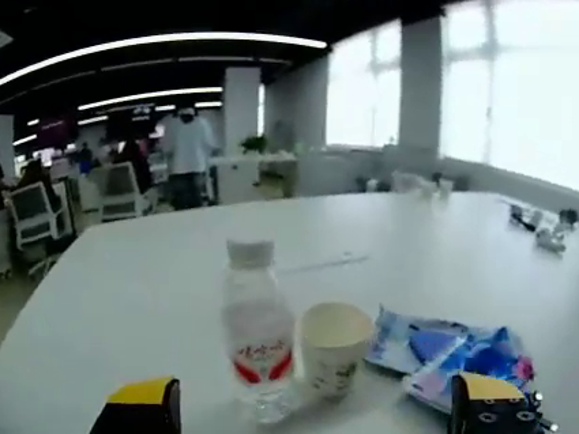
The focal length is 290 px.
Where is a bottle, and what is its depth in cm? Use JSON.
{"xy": [258, 317], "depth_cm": 19.3}
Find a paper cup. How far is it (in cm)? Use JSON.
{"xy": [337, 329], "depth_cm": 26.4}
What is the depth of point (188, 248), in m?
0.641
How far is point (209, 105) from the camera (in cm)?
524.0
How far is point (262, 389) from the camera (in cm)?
21.5
